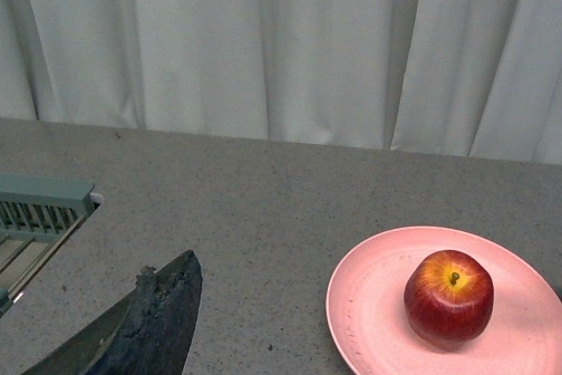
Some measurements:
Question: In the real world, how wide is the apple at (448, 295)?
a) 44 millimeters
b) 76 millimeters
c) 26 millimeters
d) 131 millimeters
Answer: b

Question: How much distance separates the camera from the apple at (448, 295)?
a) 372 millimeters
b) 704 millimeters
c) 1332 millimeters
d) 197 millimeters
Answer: a

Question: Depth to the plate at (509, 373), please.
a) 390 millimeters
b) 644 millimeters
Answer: a

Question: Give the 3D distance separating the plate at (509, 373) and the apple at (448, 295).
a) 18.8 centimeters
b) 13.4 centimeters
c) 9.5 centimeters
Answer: c

